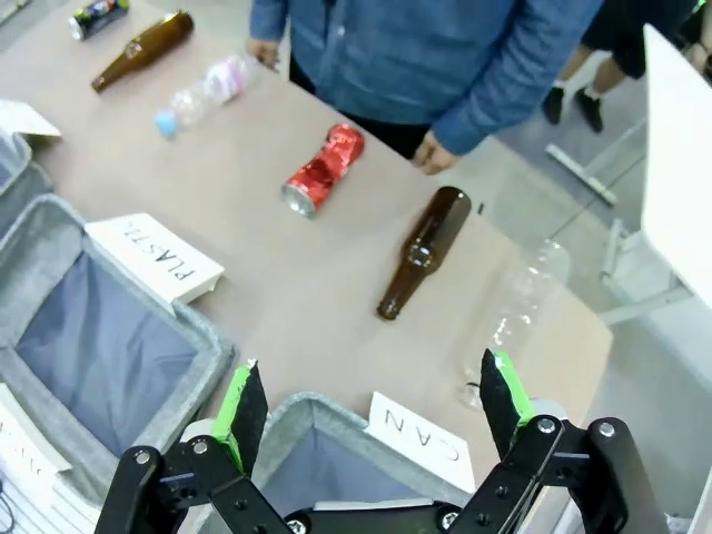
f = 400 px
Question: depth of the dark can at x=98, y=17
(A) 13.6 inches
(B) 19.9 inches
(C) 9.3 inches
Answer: B

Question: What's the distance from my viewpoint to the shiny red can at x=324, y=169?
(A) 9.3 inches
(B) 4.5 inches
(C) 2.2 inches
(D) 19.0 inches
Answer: D

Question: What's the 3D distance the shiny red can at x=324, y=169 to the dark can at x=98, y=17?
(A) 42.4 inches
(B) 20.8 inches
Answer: B

